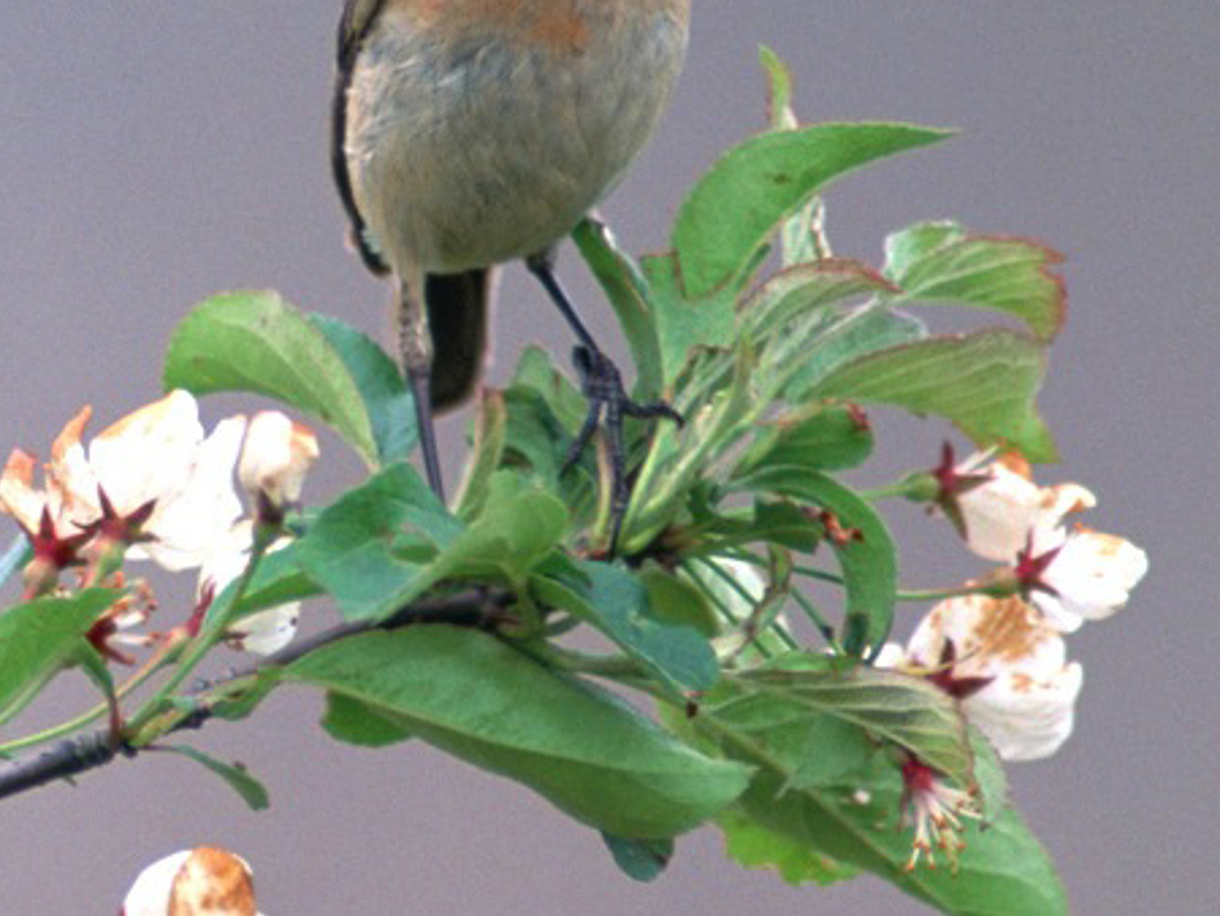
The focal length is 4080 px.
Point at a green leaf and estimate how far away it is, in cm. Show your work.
Location: (524, 724)
Endpoints: (318, 649), (725, 803)
Size in the image = sqrt((725 - 318)**2 + (803 - 649)**2) = 435 px
Physical size ~ 6.1 cm
Distance = focal length * physical size / size in the image = 4080 * 6.1 / 435 = 57.2 cm
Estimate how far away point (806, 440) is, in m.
0.605
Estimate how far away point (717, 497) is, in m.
0.608
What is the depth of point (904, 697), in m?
0.586
